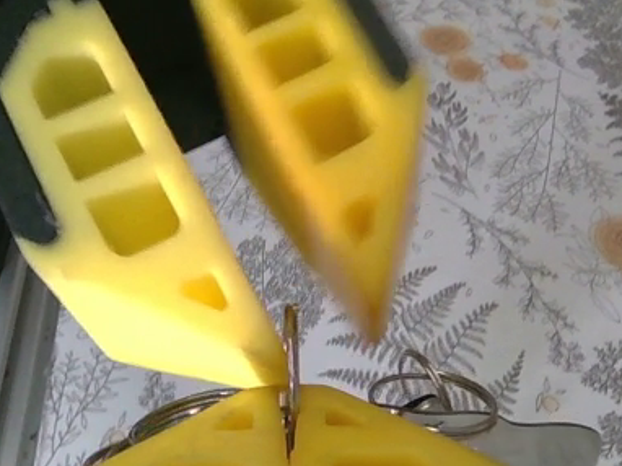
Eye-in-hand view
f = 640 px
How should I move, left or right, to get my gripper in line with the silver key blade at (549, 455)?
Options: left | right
right
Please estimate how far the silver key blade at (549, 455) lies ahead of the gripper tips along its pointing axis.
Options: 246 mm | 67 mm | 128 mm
128 mm
